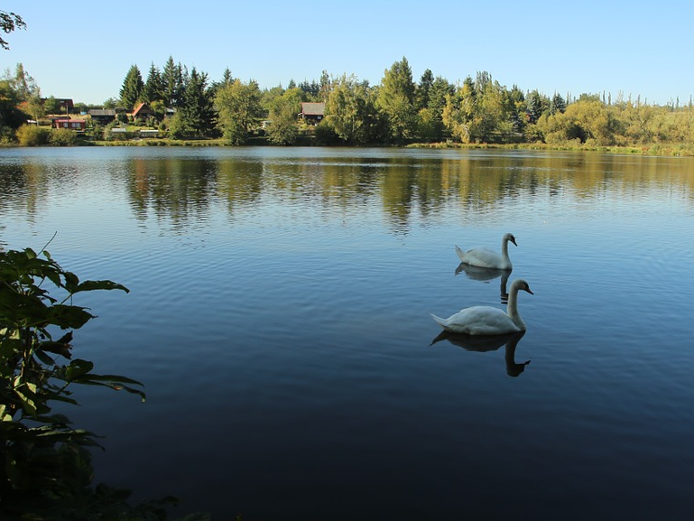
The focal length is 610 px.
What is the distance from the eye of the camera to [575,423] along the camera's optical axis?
7.62 m

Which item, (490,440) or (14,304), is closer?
(14,304)

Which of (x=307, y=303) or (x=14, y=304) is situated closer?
(x=14, y=304)

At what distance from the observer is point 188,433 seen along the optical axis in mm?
7681

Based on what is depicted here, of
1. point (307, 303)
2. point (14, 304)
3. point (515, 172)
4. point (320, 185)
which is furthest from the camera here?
point (515, 172)

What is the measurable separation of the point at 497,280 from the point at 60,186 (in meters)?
29.9

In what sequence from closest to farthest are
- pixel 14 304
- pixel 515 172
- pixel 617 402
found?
pixel 14 304, pixel 617 402, pixel 515 172

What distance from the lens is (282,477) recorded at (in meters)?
6.69

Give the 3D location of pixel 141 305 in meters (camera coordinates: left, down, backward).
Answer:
(4.16, 0.92, -13.15)

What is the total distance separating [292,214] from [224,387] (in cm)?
1681

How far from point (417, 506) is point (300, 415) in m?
2.40

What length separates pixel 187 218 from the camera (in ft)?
81.0

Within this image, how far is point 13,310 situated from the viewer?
302 cm

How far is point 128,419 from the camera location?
815 cm

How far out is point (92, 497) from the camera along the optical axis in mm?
3404

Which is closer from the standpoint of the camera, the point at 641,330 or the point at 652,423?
the point at 652,423

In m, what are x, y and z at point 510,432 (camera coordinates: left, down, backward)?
(-2.06, 2.15, -7.46)

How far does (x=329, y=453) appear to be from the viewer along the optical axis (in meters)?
7.11

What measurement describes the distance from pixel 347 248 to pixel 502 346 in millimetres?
8574

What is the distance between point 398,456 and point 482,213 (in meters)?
20.6

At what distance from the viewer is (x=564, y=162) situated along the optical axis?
64.5 meters

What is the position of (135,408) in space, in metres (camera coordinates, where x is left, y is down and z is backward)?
(2.74, 1.95, -8.47)

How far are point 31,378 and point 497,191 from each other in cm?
3334
